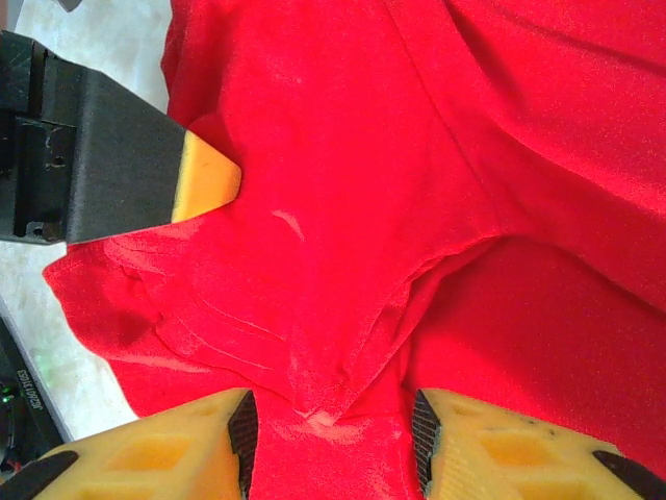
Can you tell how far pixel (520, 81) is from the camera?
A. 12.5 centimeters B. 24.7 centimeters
A
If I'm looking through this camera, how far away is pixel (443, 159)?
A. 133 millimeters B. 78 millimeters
A
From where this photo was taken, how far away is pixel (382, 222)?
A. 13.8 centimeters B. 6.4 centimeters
A
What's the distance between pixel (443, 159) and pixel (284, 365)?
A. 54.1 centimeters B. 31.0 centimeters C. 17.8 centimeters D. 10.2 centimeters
D
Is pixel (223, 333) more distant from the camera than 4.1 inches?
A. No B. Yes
B
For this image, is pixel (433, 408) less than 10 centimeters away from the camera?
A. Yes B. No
A
